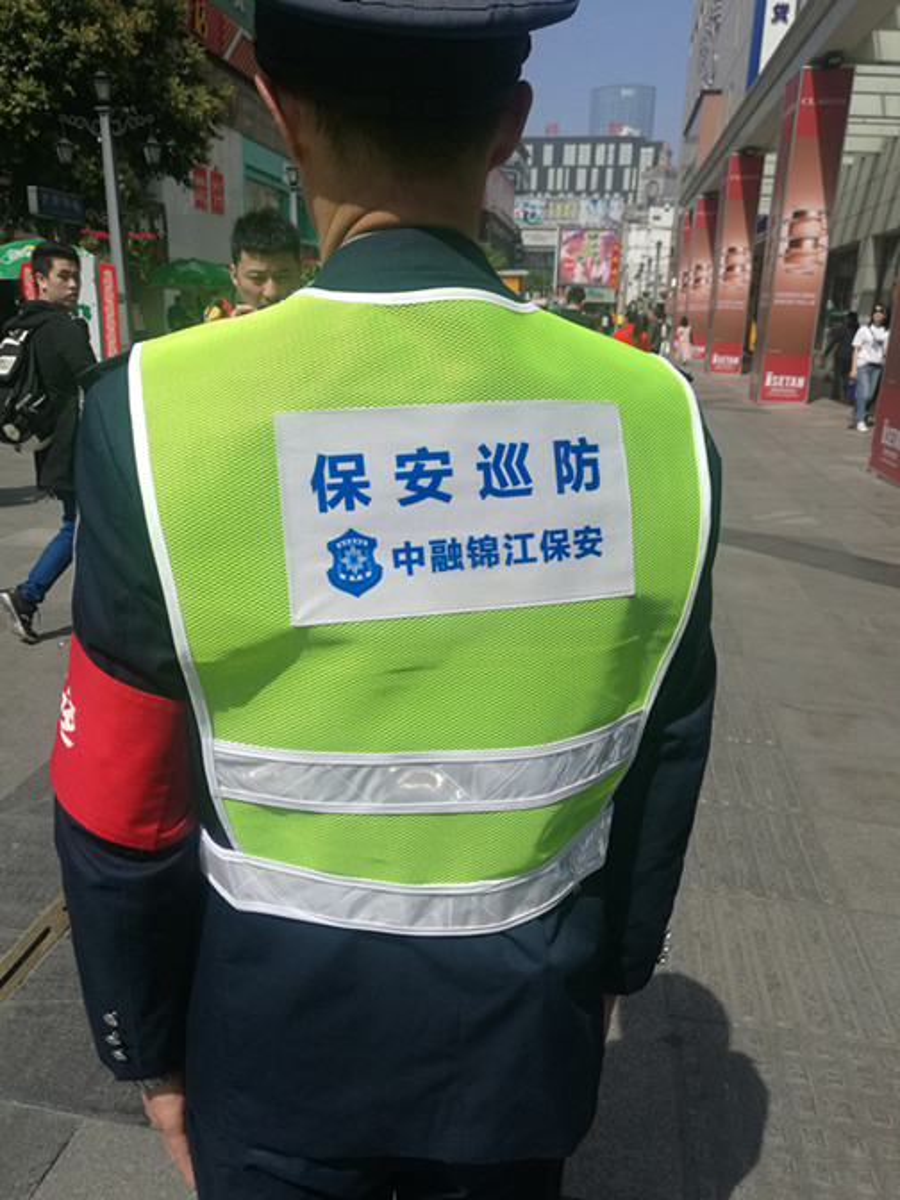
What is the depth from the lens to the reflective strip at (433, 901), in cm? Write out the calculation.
Edge pixels: (207, 878), (606, 849)
Actual span across the view ≈ 34.0 cm
Apparent span = √((606 - 207)² + (878 - 849)²) = 400 px
Focal length ≈ 940 px
Depth = focal length × actual span / apparent span = 940 × 34.0 / 400 = 79.9 cm
